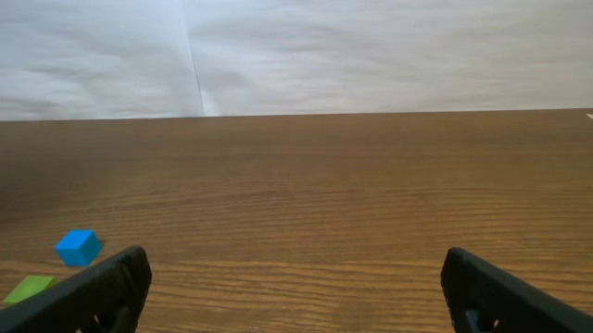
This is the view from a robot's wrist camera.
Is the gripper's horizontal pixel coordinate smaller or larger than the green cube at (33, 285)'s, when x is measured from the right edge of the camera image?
smaller
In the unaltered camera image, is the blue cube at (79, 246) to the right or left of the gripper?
left
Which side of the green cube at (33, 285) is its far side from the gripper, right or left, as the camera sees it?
left
